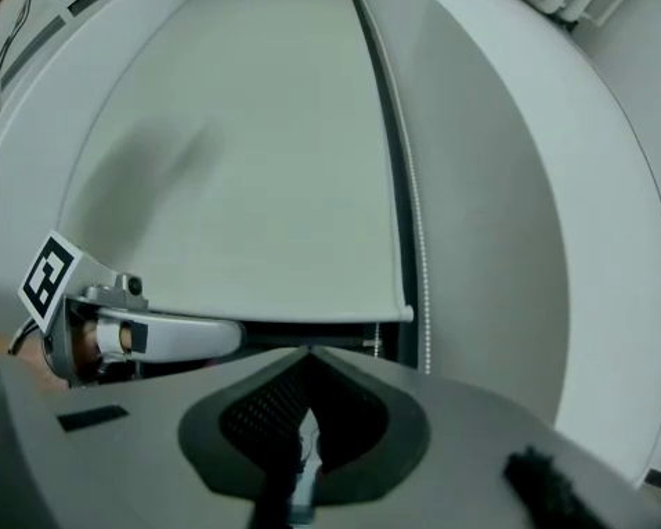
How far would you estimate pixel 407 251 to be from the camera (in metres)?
0.322

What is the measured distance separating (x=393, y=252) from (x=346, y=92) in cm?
32.4

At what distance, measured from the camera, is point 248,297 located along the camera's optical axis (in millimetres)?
285

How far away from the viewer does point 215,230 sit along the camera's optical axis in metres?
0.288

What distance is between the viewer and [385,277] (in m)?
0.304

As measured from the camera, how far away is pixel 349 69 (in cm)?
33.8

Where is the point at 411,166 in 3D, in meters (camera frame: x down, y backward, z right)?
(-0.162, -0.321, 0.140)

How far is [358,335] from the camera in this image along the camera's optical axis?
0.347 meters

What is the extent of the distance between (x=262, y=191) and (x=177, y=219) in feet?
0.497

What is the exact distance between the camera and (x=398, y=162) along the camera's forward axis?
0.338 m

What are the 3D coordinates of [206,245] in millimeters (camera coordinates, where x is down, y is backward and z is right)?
(-26, -286, -189)

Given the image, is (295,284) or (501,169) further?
(295,284)

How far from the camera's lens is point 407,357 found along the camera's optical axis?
12.03 inches

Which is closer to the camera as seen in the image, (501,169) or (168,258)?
(501,169)

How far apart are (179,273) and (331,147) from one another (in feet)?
1.056

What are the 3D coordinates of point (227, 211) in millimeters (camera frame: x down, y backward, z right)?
(-81, -291, -159)

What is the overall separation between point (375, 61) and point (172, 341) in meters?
0.623

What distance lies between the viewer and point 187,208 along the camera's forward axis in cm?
28.7

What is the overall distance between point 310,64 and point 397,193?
0.346 meters

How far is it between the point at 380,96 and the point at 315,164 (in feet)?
0.752
